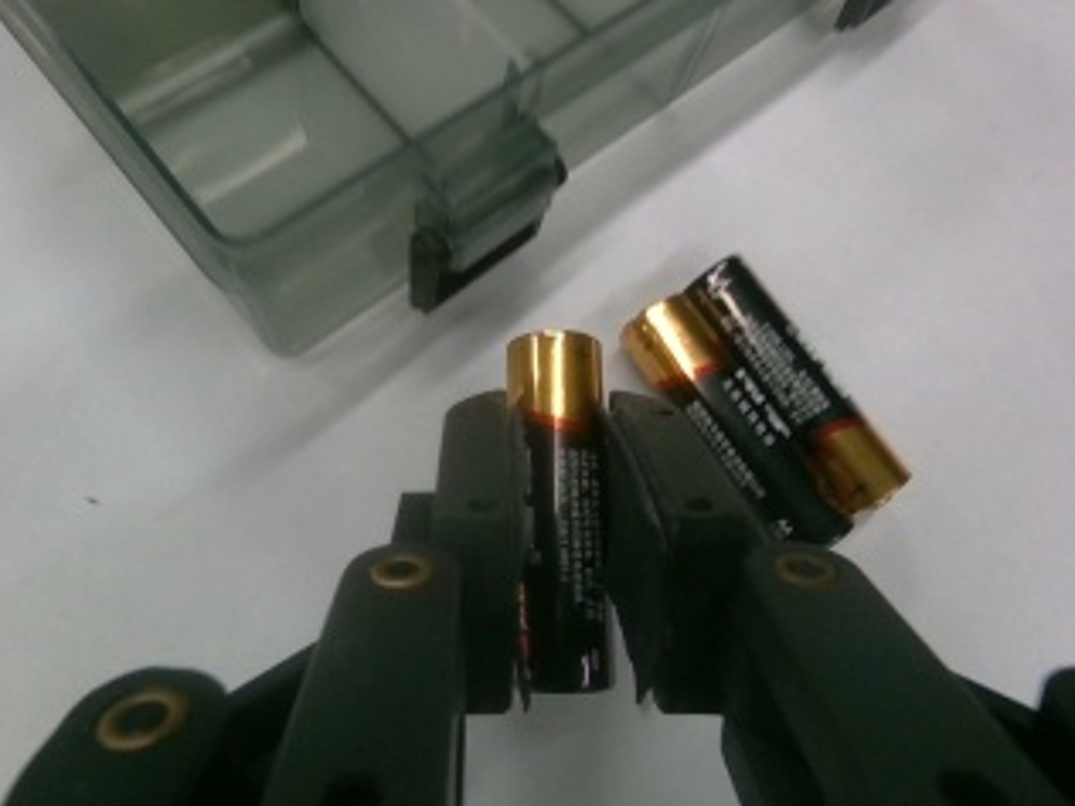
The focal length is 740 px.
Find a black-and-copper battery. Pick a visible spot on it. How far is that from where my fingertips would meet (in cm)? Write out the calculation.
Where the fingertips would meet: pixel (549, 457), depth ≈ 11.4 cm
Black-and-copper battery: pixel (552, 358), depth ≈ 10.2 cm
Ahead = object depth − fingertip depth = 10.2 − 11.4 = -1.2 cm
Right of the fingertips ≈ 0.0 cm
Down from the fingertips ≈ -1.4 cm
Distance = √(ahead² + right² + down²) = √((-1.2)² + 0.0² + (-1.4)²) = 1.8 cm
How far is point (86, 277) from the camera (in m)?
0.13
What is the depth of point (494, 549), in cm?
7.4
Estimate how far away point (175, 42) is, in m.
0.14
